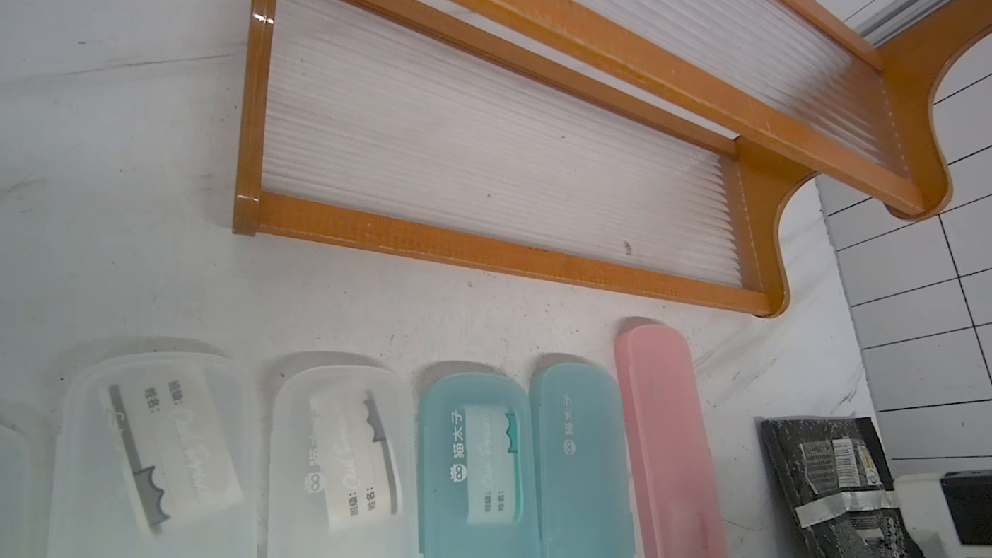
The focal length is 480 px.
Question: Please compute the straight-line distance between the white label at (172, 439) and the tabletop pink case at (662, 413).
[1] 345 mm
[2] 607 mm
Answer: [1]

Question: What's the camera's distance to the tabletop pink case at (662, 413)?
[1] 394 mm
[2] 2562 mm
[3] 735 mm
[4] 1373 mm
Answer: [1]

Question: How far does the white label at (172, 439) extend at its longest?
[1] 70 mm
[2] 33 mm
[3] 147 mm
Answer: [1]

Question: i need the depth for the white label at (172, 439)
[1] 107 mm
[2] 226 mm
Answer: [2]

